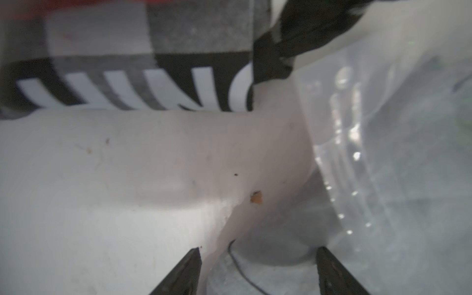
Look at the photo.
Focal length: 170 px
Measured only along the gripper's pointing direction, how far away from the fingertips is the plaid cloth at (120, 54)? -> 8 millimetres
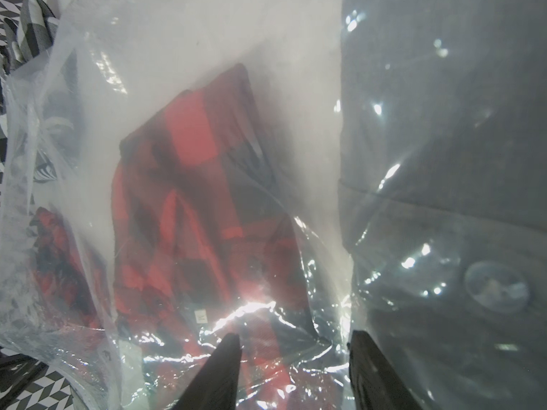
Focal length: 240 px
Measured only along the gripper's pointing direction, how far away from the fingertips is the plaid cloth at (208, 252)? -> 49 millimetres
